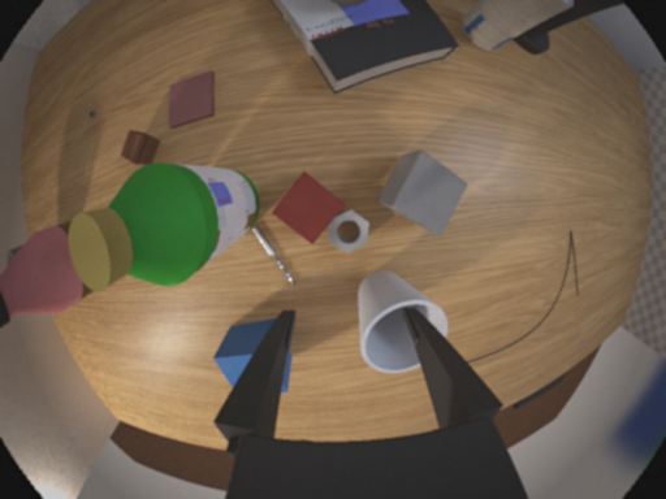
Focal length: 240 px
Question: For this image, determine the depth of the cup at column 392, row 329. (in centimetres)
Answer: 20.7

Question: What is the Euclidean distance between the nut at column 349, row 242 and the cube at column 308, row 208? (in centimetres)
Answer: 5.3

Question: What's the camera depth reading for point column 186, row 295? (in centimetres)
Answer: 22.2

Question: At what distance from the camera does point column 548, row 234 appear? (in centimetres)
Answer: 22.7

Question: At what distance from the camera does the nut at column 349, row 242 appear? (in centimetres)
Answer: 20.3

